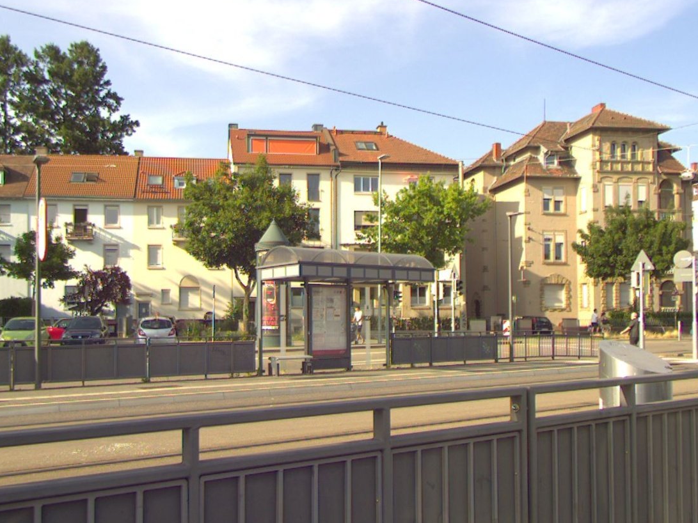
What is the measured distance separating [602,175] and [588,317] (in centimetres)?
1267

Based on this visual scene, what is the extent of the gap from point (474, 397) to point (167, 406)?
5.48 metres

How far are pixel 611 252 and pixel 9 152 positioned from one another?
45.6m

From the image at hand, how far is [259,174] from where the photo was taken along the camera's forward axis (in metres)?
39.6

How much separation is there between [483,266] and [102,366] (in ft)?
161

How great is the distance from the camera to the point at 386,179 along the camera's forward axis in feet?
169

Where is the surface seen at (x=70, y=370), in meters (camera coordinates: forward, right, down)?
(12.38, -5.81, 2.18)

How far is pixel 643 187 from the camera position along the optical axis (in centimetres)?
5492

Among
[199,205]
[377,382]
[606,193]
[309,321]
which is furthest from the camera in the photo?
[606,193]

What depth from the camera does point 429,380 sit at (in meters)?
14.3

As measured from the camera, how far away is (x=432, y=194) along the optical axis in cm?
4027

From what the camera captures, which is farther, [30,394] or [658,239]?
[658,239]

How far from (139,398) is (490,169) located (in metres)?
52.7

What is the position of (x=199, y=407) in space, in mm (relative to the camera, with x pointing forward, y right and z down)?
(9930, -2424, 2288)

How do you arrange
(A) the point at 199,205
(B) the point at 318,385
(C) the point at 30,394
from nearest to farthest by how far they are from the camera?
(C) the point at 30,394
(B) the point at 318,385
(A) the point at 199,205

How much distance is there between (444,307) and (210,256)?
19972 mm

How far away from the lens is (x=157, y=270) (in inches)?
1837

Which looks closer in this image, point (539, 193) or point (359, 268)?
point (359, 268)

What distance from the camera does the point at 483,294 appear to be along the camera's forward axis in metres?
58.5

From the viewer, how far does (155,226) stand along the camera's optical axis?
4685 centimetres

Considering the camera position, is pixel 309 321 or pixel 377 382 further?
pixel 309 321

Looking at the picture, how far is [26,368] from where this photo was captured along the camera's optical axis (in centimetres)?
1185

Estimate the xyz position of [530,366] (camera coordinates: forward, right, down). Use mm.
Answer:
(17145, 4659, 2652)
